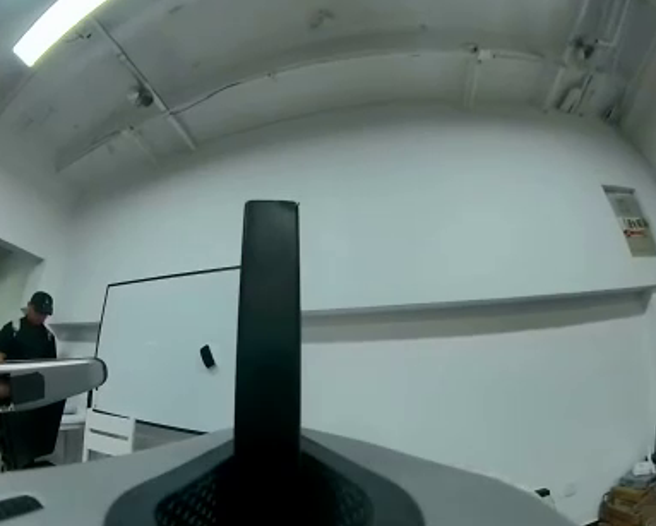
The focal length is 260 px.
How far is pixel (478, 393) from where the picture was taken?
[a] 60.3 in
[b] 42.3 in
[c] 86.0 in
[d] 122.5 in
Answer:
b
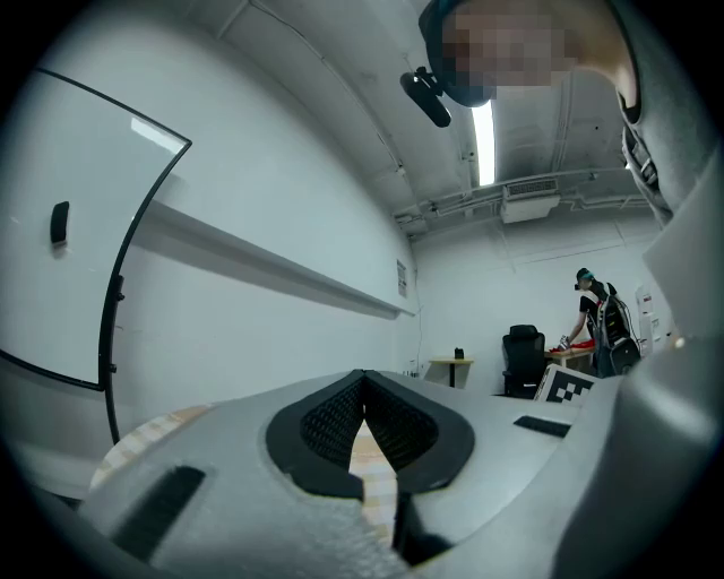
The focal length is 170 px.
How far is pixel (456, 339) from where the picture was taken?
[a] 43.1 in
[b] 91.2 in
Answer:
b
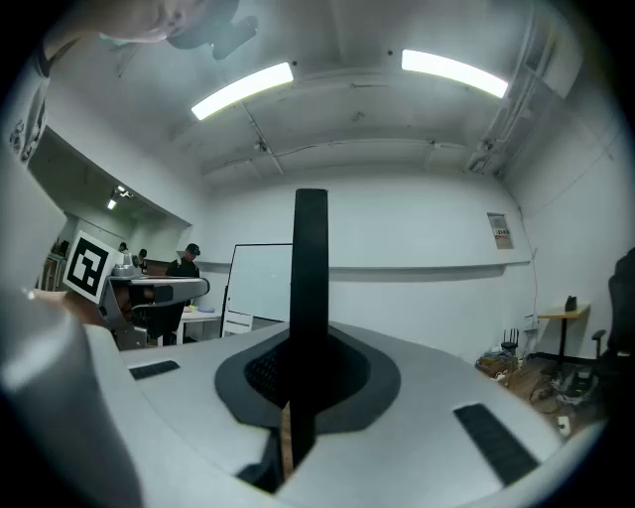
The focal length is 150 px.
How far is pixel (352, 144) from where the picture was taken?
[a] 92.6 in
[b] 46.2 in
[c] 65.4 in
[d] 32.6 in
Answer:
c
